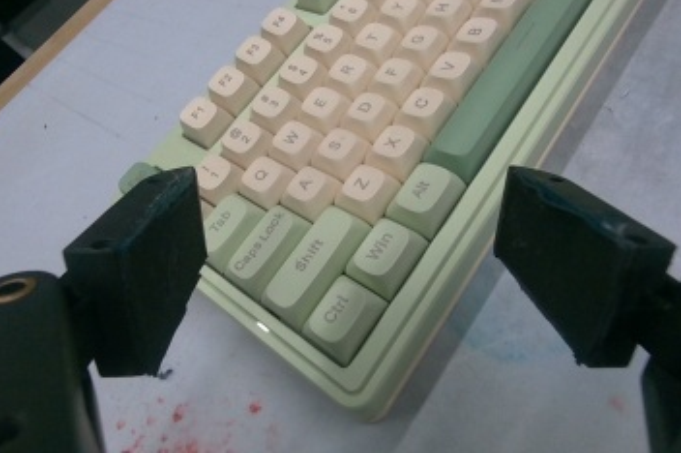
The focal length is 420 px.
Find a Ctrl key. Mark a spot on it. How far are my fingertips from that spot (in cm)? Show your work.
Where the fingertips would meet: at (347, 203), depth ≈ 10.8 cm
Ctrl key: at (351, 308), depth ≈ 12.4 cm
Forward = object depth - fingertip depth = 12.4 - 10.8 = 1.6 cm
Right of the fingertips ≈ 0.2 cm
Down from the fingertips ≈ 3.0 cm
Total distance = √(forward² + right² + down²) = √(1.6² + 0.2² + 3.0²) = 3.4 cm
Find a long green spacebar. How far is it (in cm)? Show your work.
Pixel: (457, 151)
Edge pixels: (491, 61), (531, 88)
Span in the image = √((531 - 491)² + (88 - 61)²) = 48 px
Actual span ≈ 1.7 cm
Distance = focal length × actual span / span in the image = 420 × 1.7 / 48 = 14.9 cm
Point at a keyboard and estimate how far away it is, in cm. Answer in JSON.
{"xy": [393, 90], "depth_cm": 15.9}
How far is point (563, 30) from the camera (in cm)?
15.3
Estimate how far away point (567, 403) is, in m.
0.119
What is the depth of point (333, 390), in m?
0.123
